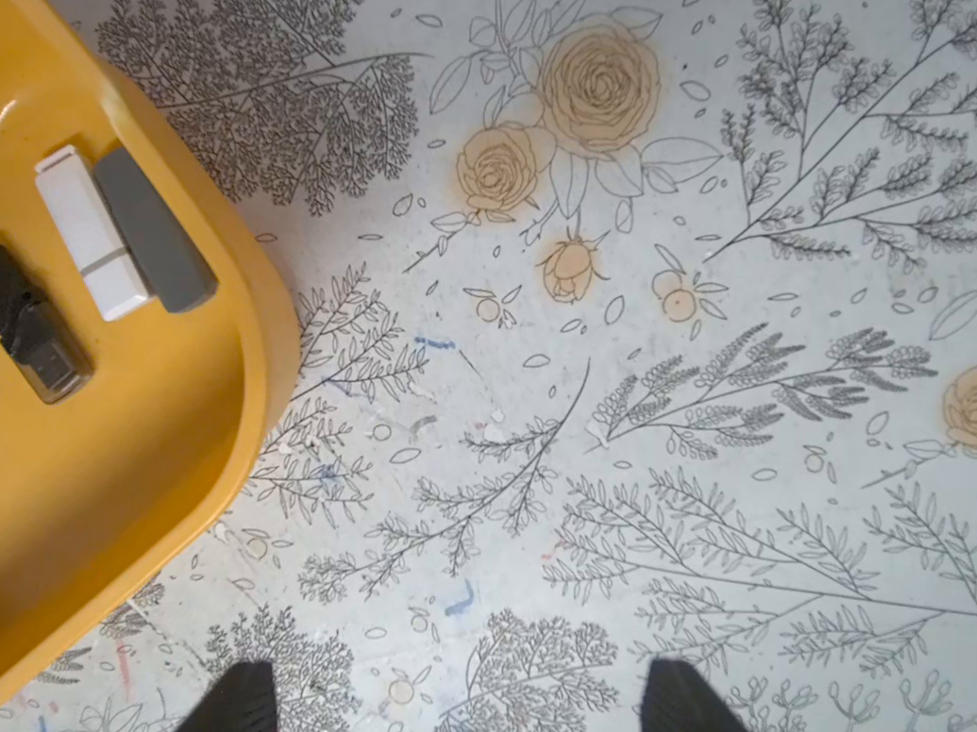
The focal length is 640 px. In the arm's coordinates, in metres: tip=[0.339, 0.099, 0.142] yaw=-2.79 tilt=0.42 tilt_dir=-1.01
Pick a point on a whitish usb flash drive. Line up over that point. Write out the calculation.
Whitish usb flash drive: pixel (67, 190)
Spot straight below the gripper: (496, 465)
Error right in the picture ≈ -0.145 m
Error up in the picture ≈ 0.087 m
Picture right, in the arm's axes = (cos(yaw), sin(yaw)) = (cos(-2.79), sin(-2.79)) = (-0.939, -0.344)
Picture up, in the arm's axes = (-sin(yaw), cos(yaw)) = (0.344, -0.939)
Move = error right × picture right + error up × picture up = -0.145 × (-0.939, -0.344) + 0.087 × (0.344, -0.939) = (0.166, -0.032) m
Target = tip + move = (0.339, 0.099) + (0.166, -0.032) = (0.505, 0.067) m
Length of the move = √(0.166² + (-0.032)²) = 0.169 m
Lined up before the move (within 0.02 m)? 0.169 ≥ 0.02, so no
